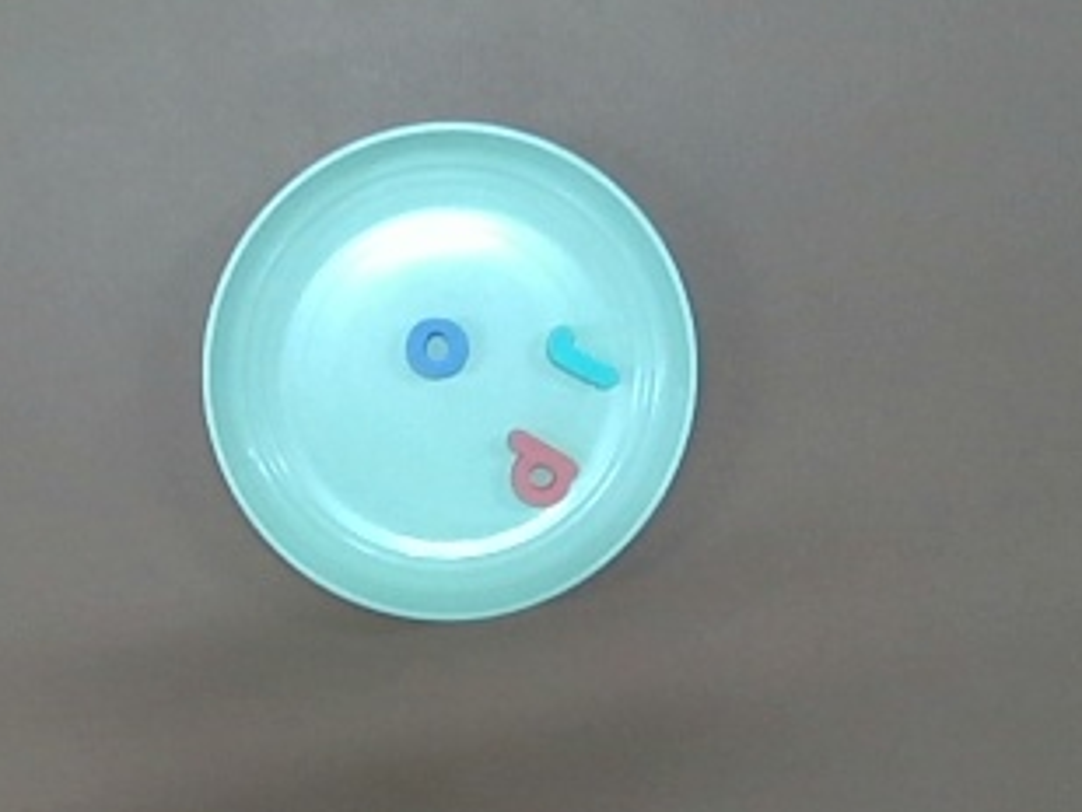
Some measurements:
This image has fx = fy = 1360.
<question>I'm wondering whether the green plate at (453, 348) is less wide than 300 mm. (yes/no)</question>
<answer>Yes</answer>
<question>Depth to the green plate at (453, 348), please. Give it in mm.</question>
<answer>560</answer>
